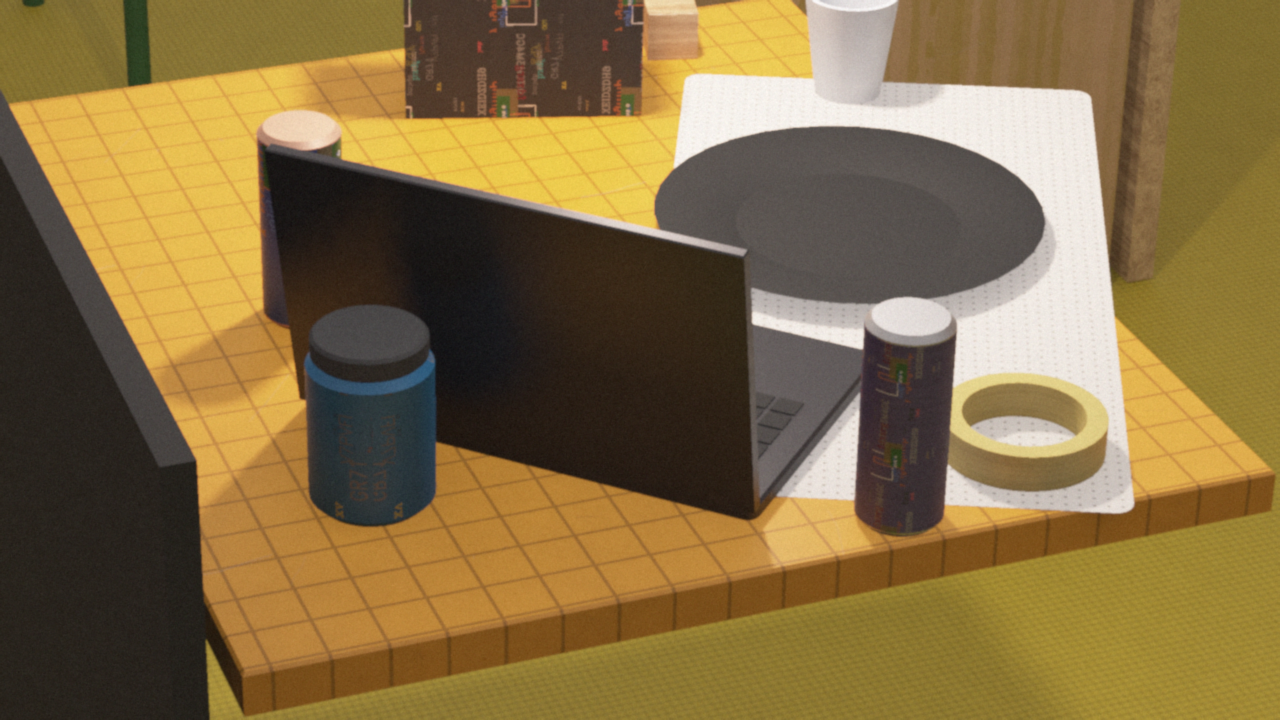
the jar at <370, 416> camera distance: 6.6ft
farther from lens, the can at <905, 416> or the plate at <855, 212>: the plate
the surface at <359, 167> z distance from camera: 6.7ft
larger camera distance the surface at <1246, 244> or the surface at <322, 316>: the surface at <1246, 244>
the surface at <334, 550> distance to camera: 6.7ft
